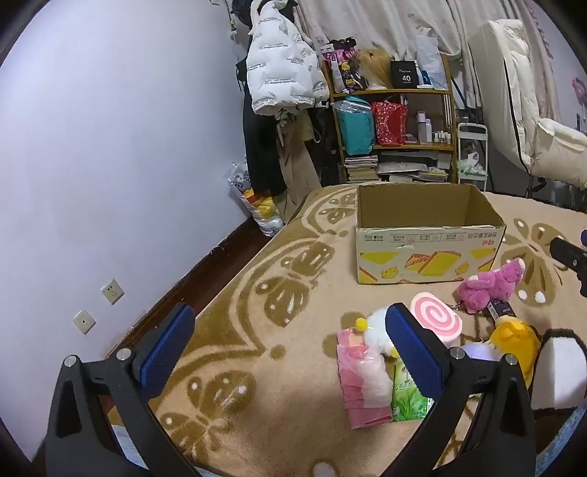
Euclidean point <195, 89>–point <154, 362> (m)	1.352
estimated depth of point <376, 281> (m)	0.343
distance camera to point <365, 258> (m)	0.319
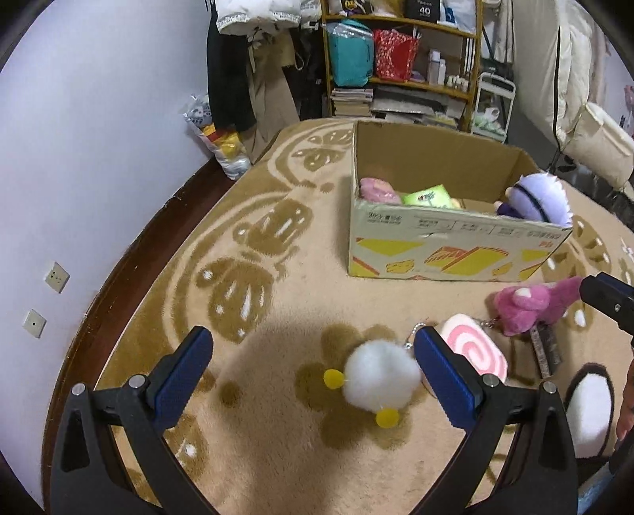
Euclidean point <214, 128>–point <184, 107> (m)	0.188
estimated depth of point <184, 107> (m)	0.826
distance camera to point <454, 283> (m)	0.246
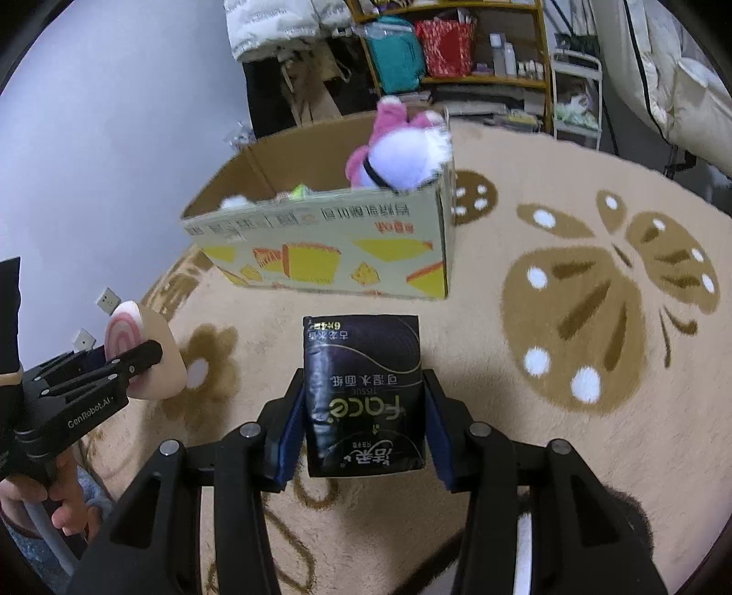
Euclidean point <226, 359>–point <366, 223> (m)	0.191
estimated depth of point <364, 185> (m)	0.179
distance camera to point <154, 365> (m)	0.168
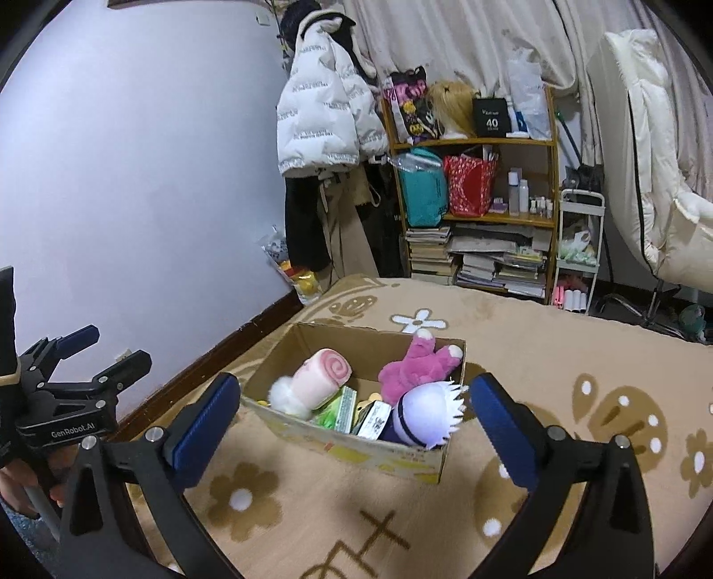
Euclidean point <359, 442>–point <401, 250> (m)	1.159
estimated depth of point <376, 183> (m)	1.255
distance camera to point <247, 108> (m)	1.059
